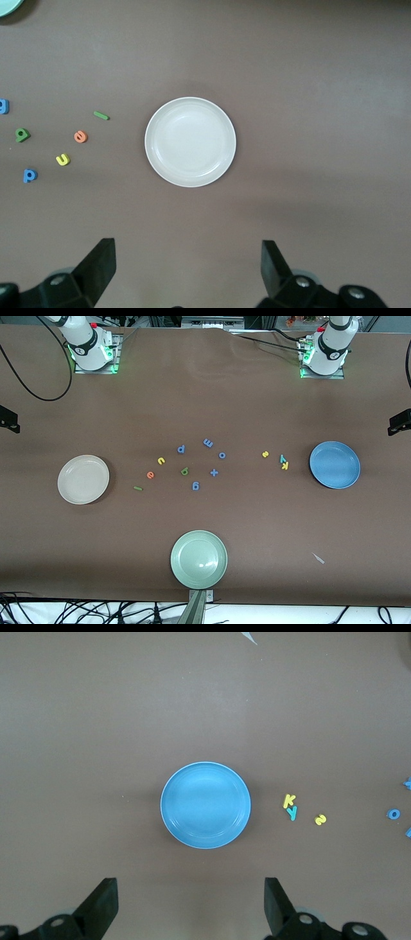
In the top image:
In this image, the depth of the beige plate at x=191, y=142 is roughly 56.0 centimeters.
From the image, the width of the beige plate at x=191, y=142 is estimated at 20.0 centimeters.
